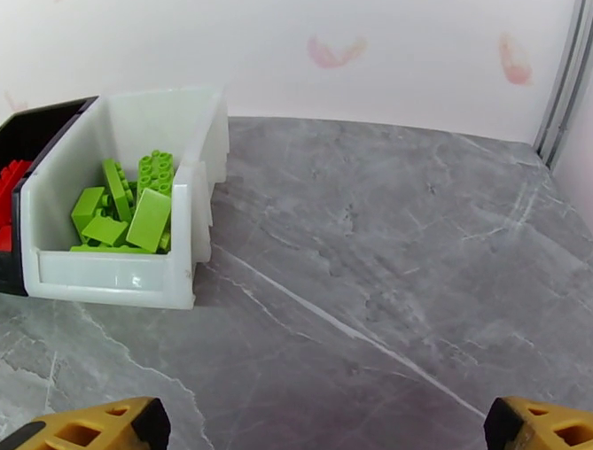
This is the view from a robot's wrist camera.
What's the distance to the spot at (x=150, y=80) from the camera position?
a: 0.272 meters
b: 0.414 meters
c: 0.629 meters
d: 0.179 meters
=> b: 0.414 meters
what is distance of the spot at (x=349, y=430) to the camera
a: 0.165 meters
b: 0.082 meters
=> a: 0.165 meters
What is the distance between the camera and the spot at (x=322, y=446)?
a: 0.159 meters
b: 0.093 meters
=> a: 0.159 meters
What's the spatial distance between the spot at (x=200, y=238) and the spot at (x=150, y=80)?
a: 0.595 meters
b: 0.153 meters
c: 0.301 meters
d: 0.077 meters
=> c: 0.301 meters
